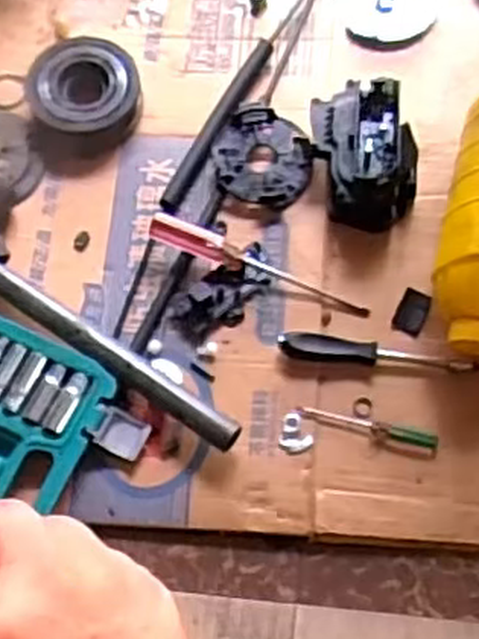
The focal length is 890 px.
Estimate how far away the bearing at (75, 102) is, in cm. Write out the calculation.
Opposite edges: (83, 36), (83, 154)
Physical span across the line of sight ~ 11.0 cm
Span in the image = 154 - 36 = 118 px
Depth = focal length * physical span / span in the image = 890 * 11.0 / 118 = 83.0 cm
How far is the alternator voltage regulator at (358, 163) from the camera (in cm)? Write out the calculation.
Opposite edges: (352, 79), (386, 230)
Physical span across the line of sight ~ 13.4 cm
Span in the image = sqrt((386 - 352)**2 + (230 - 79)**2) = 155 px
Depth = focal length * physical span / span in the image = 890 * 13.4 / 155 = 76.9 cm
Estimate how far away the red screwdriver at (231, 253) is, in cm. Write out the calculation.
Opposite edges: (150, 222), (369, 309)
Physical span across the line of sight ~ 20.3 cm
Span in the image = sqrt((369 - 150)**2 + (309 - 222)**2) = 236 px
Depth = focal length * physical span / span in the image = 890 * 20.3 / 236 = 76.6 cm
